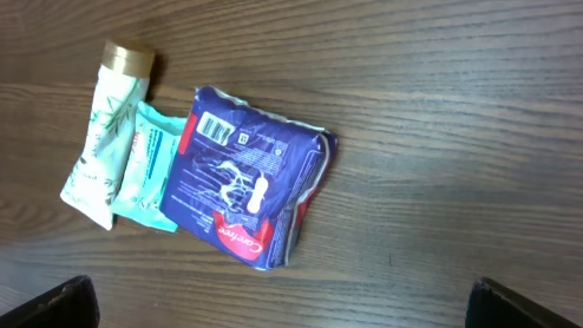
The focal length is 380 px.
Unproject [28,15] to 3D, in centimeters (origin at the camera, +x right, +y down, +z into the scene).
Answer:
(-34.6, -19.5, 48.6)

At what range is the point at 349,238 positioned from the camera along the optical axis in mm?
344

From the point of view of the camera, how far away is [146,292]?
0.432 metres

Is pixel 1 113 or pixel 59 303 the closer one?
pixel 59 303

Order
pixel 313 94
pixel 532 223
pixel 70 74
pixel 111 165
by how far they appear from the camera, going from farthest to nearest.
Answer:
pixel 70 74, pixel 111 165, pixel 313 94, pixel 532 223

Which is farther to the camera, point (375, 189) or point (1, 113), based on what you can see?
point (1, 113)

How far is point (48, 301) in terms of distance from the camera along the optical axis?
0.076 metres

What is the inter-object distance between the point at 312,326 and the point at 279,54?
257 millimetres

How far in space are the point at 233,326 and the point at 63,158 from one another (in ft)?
0.978

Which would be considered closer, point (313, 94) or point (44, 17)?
point (313, 94)

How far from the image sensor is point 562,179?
0.284 m

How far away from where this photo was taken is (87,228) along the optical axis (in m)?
0.462

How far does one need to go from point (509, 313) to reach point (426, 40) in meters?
0.276

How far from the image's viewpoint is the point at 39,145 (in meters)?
0.487

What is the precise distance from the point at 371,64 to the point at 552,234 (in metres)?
0.191

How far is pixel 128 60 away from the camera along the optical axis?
1.222 feet

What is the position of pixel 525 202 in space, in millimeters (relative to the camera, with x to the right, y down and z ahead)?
(177, 29, 293)

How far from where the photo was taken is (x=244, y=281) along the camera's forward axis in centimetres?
38.5

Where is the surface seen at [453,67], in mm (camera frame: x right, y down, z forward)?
(129, -77, 307)

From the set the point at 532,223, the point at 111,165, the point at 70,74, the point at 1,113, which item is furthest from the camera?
the point at 1,113

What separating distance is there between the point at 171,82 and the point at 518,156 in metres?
0.332

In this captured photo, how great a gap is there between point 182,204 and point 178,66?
0.154 meters

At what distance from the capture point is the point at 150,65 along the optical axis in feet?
1.304
